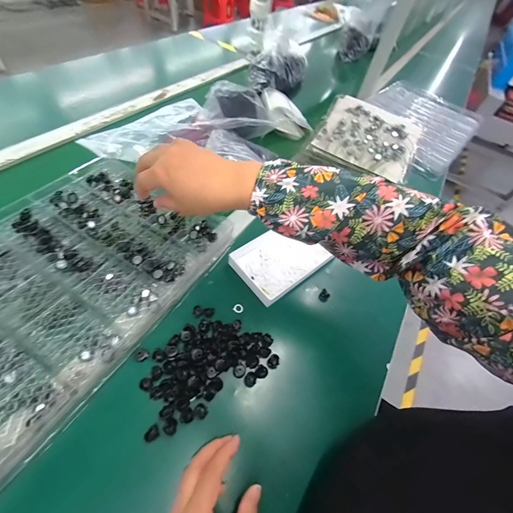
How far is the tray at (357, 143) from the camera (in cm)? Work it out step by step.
Opposite edges: (323, 121), (412, 156)
True size ~ 20.3 cm
Size in the image = sqrt((412 - 323)**2 + (156 - 121)**2) = 96 px
Focal length ~ 250 px
Depth = focal length * true size / size in the image = 250 * 20.3 / 96 = 52.9 cm
